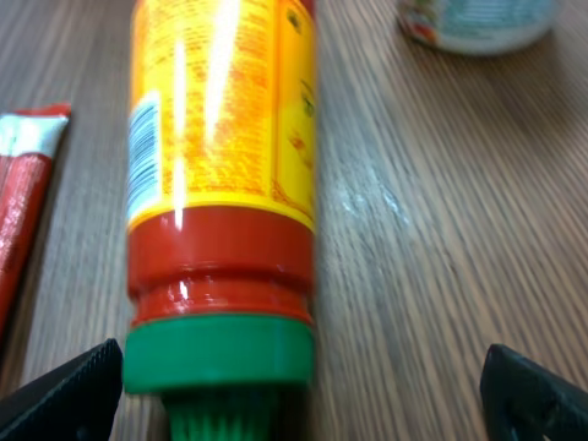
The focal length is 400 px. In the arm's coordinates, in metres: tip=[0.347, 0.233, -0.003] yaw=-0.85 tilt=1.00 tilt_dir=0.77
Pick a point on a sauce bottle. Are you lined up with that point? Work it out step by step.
Sauce bottle: at (221, 197)
Going straight down, the gripper lands at: (301, 365)
Gap right in the picture ~ -0.015 m
Gap up in the picture ~ 0.025 m
Picture right, in the arm's axes = (cos(yaw), sin(yaw)) = (cos(-0.85), sin(-0.85)) = (0.660, -0.751)
Picture up, in the arm's axes = (-sin(yaw), cos(yaw)) = (0.751, 0.660)
Move = gap right * picture right + gap up * picture up = -0.015 * (0.660, -0.751) + 0.025 * (0.751, 0.660) = (0.009, 0.028) m
Target = tip + move = (0.347, 0.233) + (0.009, 0.028) = (0.356, 0.261) m
Length of the move = sqrt(0.009**2 + 0.028**2) = 0.029 m
Lined up (within 0.02 m)? 0.029 >= 0.02, so no
